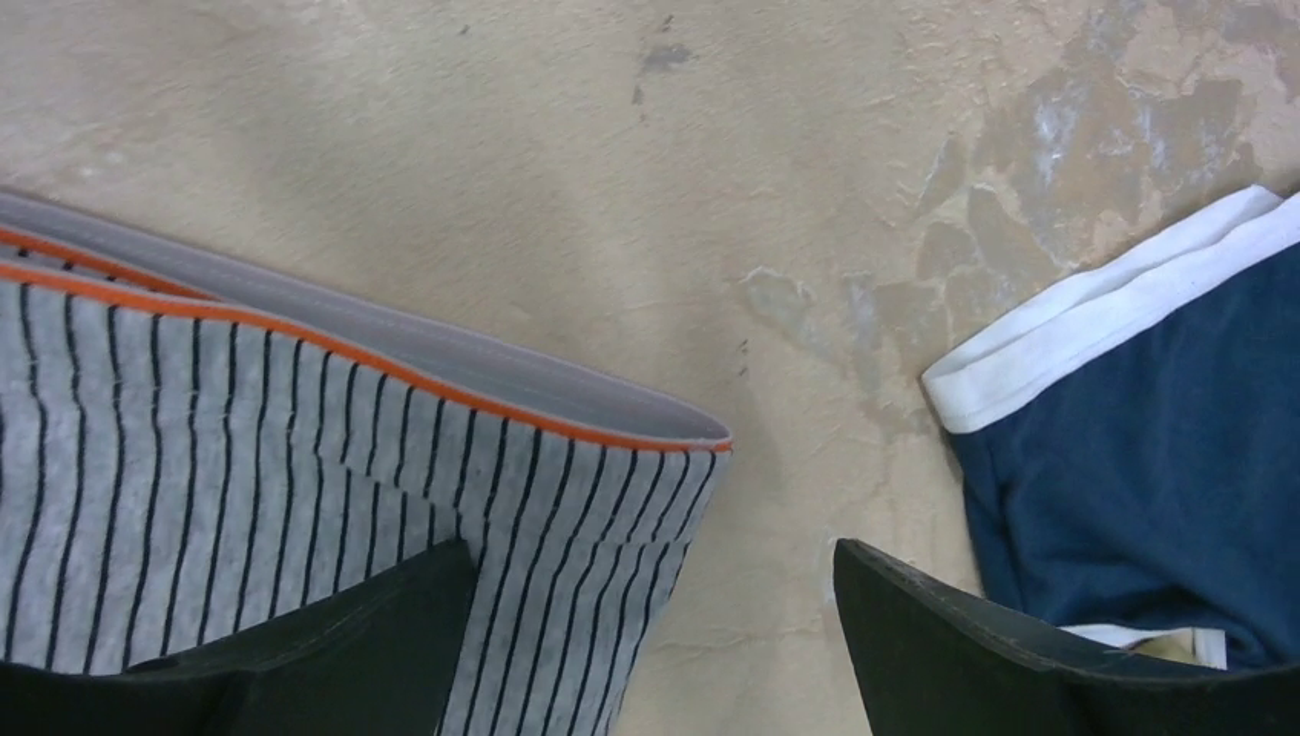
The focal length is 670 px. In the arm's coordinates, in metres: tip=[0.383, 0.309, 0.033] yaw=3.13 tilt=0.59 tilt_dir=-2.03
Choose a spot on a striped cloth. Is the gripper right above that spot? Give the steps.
Striped cloth: at (236, 466)
Where the gripper would land: (637, 519)
Gap right in the picture ≈ -0.083 m
Gap up in the picture ≈ 0.019 m
Picture right, in the arm's axes = (cos(yaw), sin(yaw)) = (cos(3.13), sin(3.13)) = (-1.000, 0.012)
Picture up, in the arm's axes = (-sin(yaw), cos(yaw)) = (-0.012, -1.000)
Move = gap right * picture right + gap up * picture up = -0.083 * (-1.000, 0.012) + 0.019 * (-0.012, -1.000) = (0.083, -0.020) m
Target = tip + move = (0.383, 0.309) + (0.083, -0.020) = (0.466, 0.289) m
Distance to move = sqrt(0.083^2 + (-0.020)^2) = 0.085 m
Lined up (within 0.02 m)? 0.085 >= 0.02, so no
